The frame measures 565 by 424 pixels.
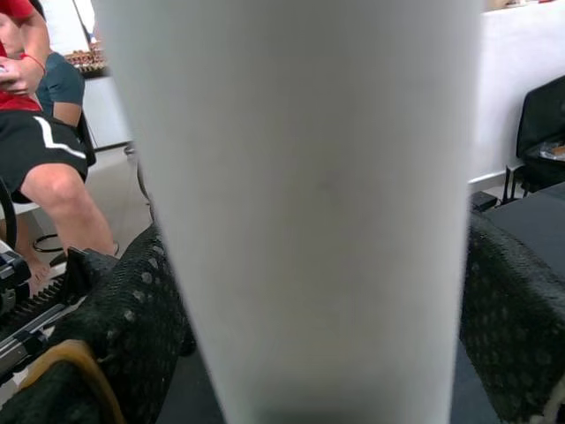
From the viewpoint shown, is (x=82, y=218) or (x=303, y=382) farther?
(x=82, y=218)

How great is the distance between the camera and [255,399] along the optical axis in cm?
6.3

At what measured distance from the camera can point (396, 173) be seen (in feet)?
0.16

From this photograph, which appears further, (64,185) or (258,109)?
(64,185)

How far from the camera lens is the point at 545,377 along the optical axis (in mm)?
57

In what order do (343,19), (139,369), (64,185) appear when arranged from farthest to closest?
(64,185) → (139,369) → (343,19)

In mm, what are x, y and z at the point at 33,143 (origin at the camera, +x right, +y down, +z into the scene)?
(-631, -156, 885)

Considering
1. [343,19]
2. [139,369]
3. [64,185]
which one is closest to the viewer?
[343,19]

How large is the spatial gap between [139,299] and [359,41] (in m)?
0.05

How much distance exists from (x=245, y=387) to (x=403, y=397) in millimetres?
28

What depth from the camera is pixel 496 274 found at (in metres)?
0.06

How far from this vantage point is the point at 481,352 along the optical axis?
0.07 metres

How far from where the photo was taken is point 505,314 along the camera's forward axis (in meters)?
0.06

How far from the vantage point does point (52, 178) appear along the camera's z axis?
2.821 feet

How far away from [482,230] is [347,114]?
4.4 cm

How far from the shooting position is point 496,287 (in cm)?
6.3

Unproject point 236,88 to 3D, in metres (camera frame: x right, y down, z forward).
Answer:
(-0.006, -0.015, 0.047)

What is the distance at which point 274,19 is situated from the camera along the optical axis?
42mm

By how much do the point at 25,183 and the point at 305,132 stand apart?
1.03 m

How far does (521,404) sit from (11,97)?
116.5 centimetres

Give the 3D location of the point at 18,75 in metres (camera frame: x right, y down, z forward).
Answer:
(-0.665, -0.324, 0.882)

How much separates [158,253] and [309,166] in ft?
0.13

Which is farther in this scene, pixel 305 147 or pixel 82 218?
pixel 82 218
